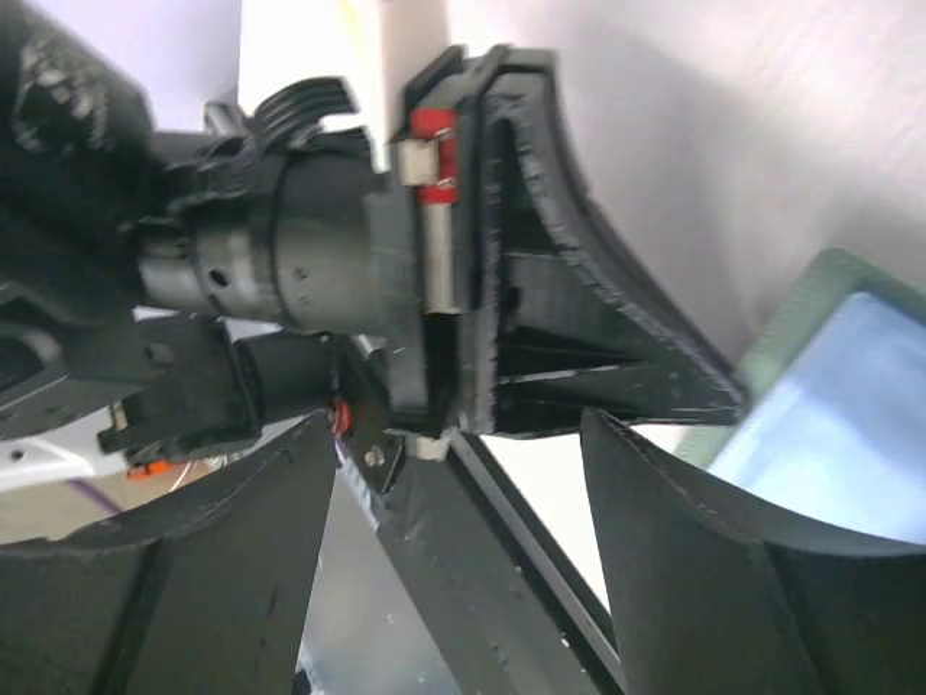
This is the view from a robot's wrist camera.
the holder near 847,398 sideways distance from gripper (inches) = 4.4 to the right
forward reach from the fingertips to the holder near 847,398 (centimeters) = 0.8
